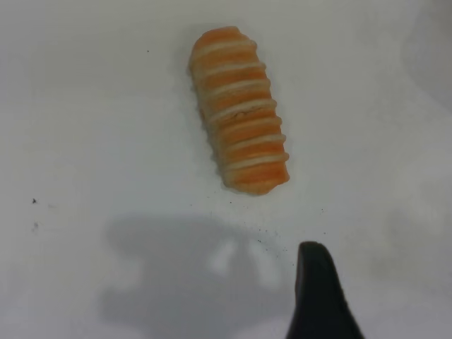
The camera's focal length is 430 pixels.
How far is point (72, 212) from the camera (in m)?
0.34
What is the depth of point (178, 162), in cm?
35.9
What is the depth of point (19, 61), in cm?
35.5
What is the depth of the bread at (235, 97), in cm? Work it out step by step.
Real span: about 13.3 cm
Endpoints: (215, 30), (264, 193)
Span in pixels = sqrt((264 - 215)^2 + (193 - 30)^2) = 170 px
Depth = focal length * real span / span in pixels = 430 * 13.3 / 170 = 33.6 cm
